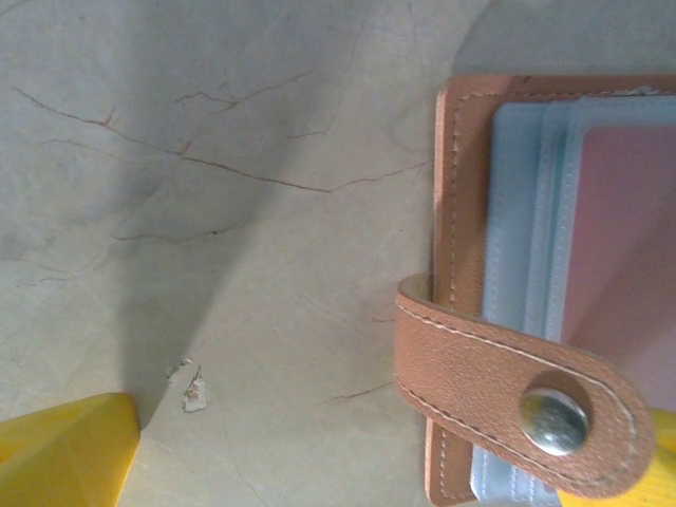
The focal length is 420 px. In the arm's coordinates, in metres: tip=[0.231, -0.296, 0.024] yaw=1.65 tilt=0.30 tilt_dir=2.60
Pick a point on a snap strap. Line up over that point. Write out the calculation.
Snap strap: pixel (475, 371)
Where the gripper would land: (330, 396)
Offset right in the image ~ 0.019 m
Offset up in the image ~ 0.021 m
Image right, in the arm's axes = (cos(yaw), sin(yaw)) = (cos(1.65), sin(1.65)) = (-0.079, 0.997)
Image up, in the arm's axes = (-sin(yaw), cos(yaw)) = (-0.997, -0.079)
Move = offset right * image right + offset up * image up = 0.019 * (-0.079, 0.997) + 0.021 * (-0.997, -0.079) = (-0.022, 0.017) m
Goal = tip + move = (0.231, -0.296) + (-0.022, 0.017) = (0.209, -0.279) m
Length of the move = sqrt((-0.022)**2 + 0.017**2) = 0.028 m
Lined up before moving (within 0.02 m)? 0.028 >= 0.02, so no
